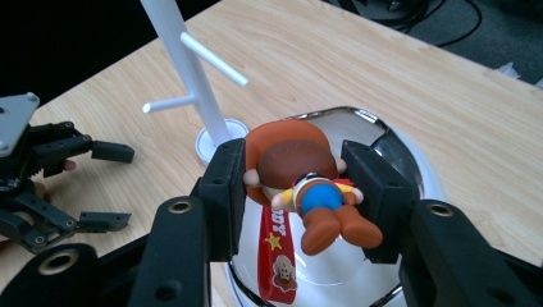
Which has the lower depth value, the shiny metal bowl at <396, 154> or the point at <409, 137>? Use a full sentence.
The shiny metal bowl at <396, 154> and the point at <409, 137> differ in depth, and the closer of them is the shiny metal bowl at <396, 154>.
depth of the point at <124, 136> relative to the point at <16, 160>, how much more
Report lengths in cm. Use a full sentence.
Relative to the camera, the point at <124, 136> is deeper than the point at <16, 160> by 11.5 centimeters.
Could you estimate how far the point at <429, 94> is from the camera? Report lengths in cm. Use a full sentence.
In camera coordinates, the point at <429, 94> has a depth of 29.8 centimeters.
